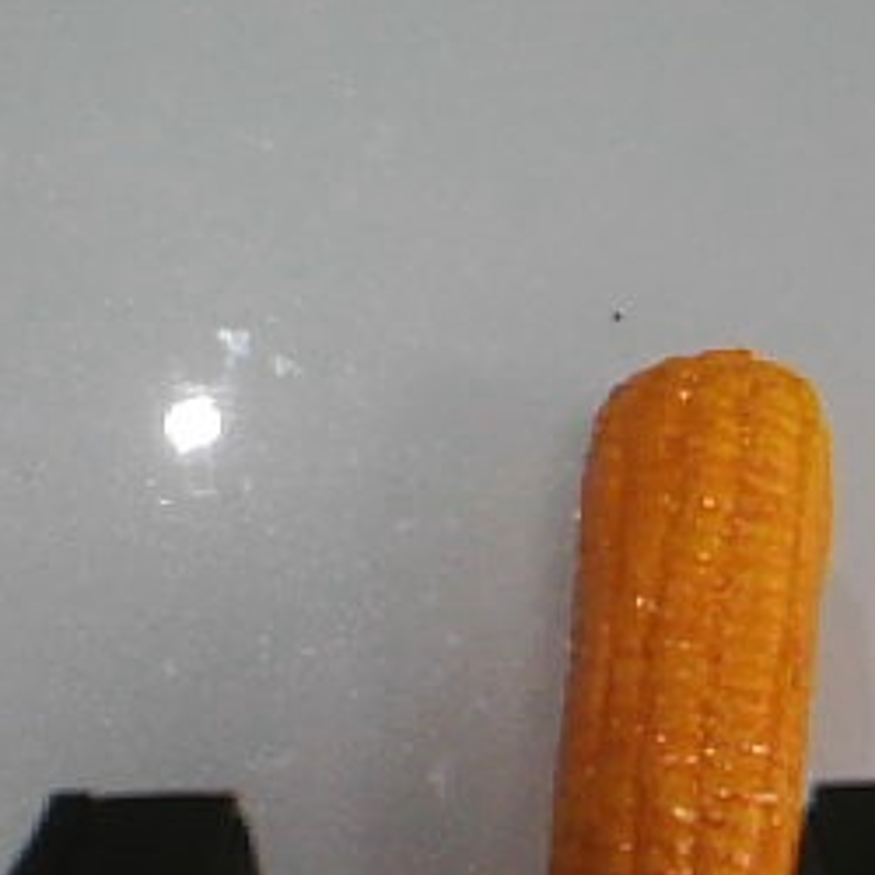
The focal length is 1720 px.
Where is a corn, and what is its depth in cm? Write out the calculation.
Position in the image: (712, 453)
Edges: (562, 753), (803, 774)
Apparent size = sqrt((803 - 562)^2 + (774 - 753)^2) = 242 px
Physical size ≈ 3.8 cm
Depth = focal length * physical size / apparent size = 1720 * 3.8 / 242 = 27.0 cm
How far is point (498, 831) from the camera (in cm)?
30.2
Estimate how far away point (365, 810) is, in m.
0.304
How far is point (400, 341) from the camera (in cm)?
35.5
